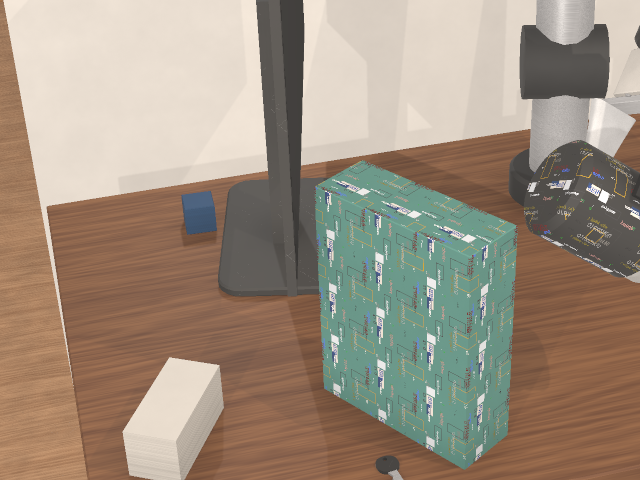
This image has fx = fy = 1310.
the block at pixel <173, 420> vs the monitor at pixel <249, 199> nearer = the block
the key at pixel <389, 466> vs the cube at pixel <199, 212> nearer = the key
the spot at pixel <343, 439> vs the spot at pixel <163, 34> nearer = the spot at pixel <343, 439>
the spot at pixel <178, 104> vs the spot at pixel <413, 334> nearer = the spot at pixel <413, 334>
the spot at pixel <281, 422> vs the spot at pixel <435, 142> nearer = the spot at pixel <281, 422>
